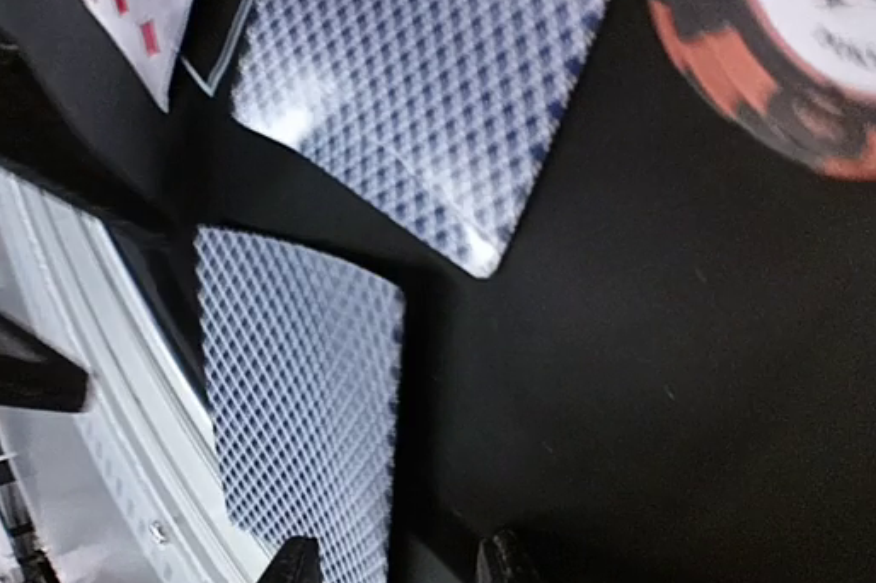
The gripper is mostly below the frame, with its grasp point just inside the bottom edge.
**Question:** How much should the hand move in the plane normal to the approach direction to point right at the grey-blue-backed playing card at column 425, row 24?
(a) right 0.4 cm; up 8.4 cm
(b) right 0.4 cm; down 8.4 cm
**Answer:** (a) right 0.4 cm; up 8.4 cm

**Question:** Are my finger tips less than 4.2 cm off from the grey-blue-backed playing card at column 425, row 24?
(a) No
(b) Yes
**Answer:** (a) No

